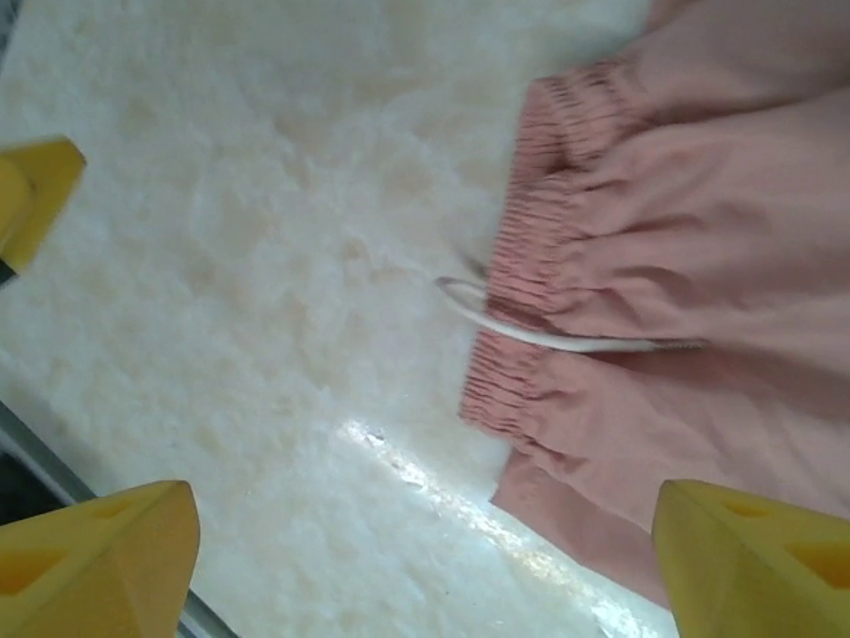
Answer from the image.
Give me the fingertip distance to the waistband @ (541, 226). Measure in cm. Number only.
17.2
